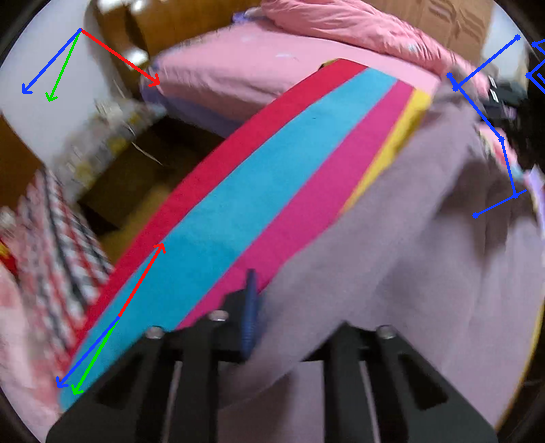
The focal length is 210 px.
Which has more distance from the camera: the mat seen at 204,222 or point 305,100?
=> point 305,100
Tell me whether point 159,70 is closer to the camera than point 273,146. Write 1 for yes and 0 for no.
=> 0
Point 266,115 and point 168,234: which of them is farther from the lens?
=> point 266,115
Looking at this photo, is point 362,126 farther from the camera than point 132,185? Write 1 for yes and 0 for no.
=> 0
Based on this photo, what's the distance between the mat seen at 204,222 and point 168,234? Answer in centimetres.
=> 3.8
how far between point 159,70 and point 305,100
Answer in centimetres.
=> 75.6
